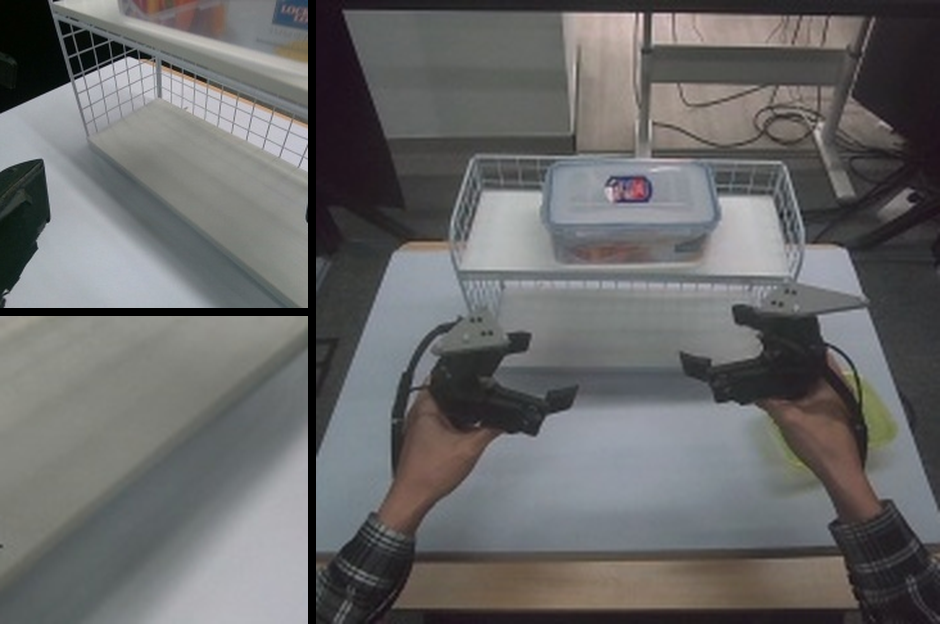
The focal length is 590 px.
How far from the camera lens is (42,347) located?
1.220ft

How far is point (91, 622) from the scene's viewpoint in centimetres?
27.4

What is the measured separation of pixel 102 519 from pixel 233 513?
0.222ft

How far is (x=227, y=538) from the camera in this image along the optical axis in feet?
0.990

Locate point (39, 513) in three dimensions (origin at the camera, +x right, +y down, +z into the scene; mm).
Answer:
(-54, 21, 293)

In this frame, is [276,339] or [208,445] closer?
[208,445]

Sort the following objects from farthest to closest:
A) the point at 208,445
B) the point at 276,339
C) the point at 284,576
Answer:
the point at 276,339, the point at 208,445, the point at 284,576

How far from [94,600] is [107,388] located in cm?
12.8

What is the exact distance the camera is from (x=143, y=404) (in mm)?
340

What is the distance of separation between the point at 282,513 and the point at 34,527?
0.126 metres

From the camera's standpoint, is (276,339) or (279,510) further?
(276,339)

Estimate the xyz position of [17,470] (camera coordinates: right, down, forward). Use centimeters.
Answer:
(-6.8, 0.0, 31.1)

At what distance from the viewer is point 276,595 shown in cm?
28.1

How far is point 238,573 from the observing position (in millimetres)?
289

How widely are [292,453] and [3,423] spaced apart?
6.37 inches

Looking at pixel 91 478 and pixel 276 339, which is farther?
pixel 276 339

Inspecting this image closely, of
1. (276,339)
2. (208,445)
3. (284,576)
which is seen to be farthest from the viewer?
(276,339)

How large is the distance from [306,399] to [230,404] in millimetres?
51

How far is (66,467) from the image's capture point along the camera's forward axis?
31.1 cm

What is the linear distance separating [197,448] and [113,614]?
10.9 cm

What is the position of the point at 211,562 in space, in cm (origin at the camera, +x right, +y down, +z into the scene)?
(2.9, 4.6, 29.3)

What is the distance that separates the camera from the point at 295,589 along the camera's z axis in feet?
0.929

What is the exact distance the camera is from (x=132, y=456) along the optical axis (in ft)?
1.035
